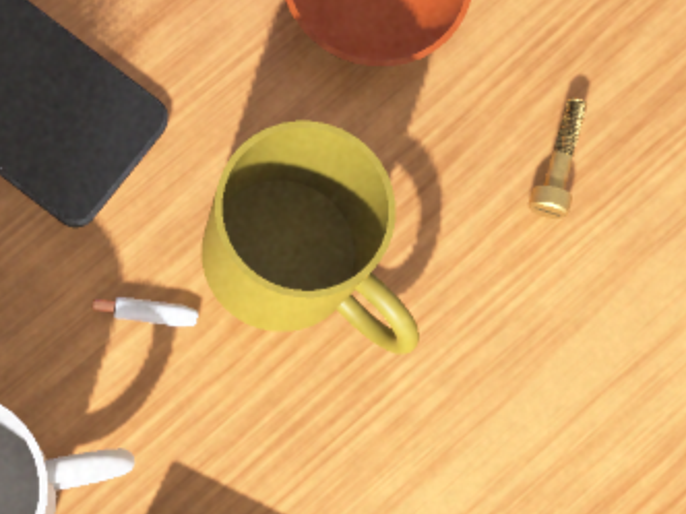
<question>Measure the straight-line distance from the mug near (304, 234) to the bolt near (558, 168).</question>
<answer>Best guess: 124mm.</answer>
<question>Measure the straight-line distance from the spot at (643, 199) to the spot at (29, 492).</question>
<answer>Best guess: 326mm.</answer>
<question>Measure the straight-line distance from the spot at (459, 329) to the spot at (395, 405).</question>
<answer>Best guess: 48mm.</answer>
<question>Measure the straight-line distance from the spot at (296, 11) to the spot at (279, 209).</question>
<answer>Best guess: 93mm.</answer>
